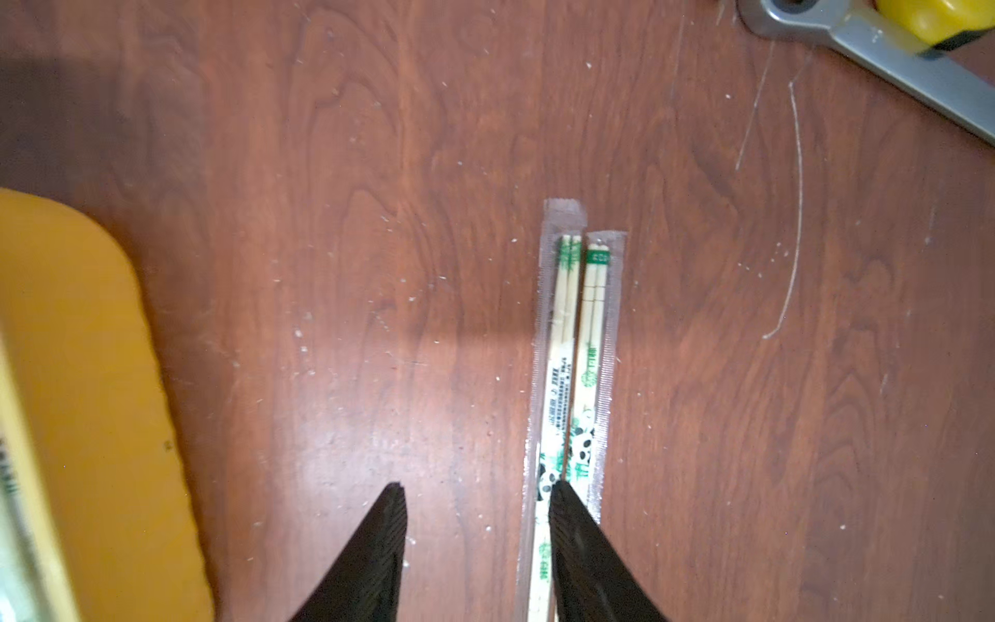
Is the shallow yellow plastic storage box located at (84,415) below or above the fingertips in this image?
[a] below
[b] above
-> b
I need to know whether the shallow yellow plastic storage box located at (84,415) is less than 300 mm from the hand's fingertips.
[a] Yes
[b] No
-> a
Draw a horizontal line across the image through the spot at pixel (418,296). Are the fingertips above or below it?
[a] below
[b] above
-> a
